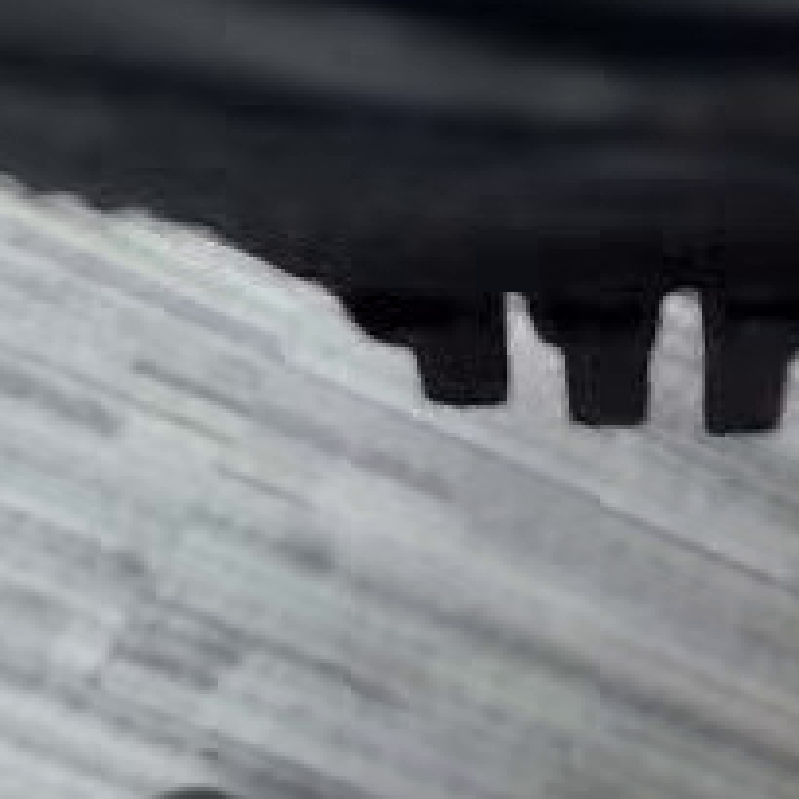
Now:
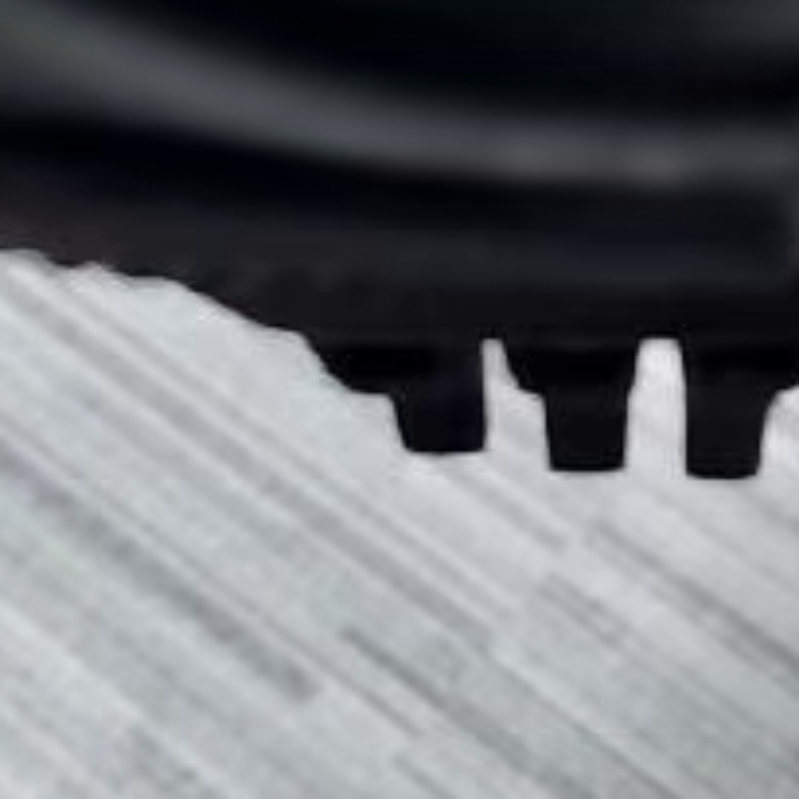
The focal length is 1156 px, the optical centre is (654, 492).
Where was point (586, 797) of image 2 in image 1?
[395, 462]
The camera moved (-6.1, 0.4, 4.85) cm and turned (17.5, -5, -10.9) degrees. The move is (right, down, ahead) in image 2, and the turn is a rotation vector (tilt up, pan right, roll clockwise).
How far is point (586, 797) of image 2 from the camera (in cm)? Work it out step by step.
Match in image 1: (395, 462)
Lens distortion: small
With the camera's turn undone = (395, 462) rotated by (-17.5, 5, 10.9) degrees = (469, 779)
Parallax in x = 469 - 586 = -117 px
Pixels from centre = 469 - 654 = -185 px
Depth = (focal length × move right - pixels from centre × move ahead) / parallax = (1156 × (-6.1) - (-185) × 4.85) / (-117) = (-7051.6 - (-897.25)) / (-117) = -6154.35 / (-117) = 52.6 cm
